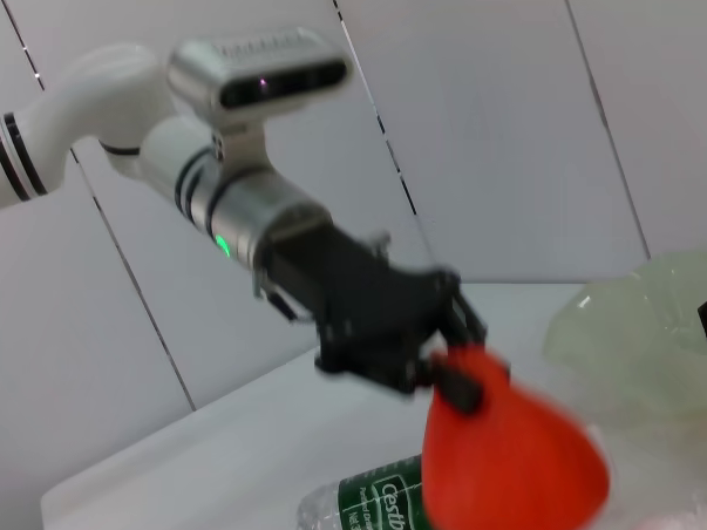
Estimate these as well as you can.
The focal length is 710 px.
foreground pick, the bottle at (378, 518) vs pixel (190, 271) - The bottle at (378, 518).
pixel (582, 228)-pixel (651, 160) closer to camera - Pixel (651, 160).
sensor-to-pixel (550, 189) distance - 78 cm.
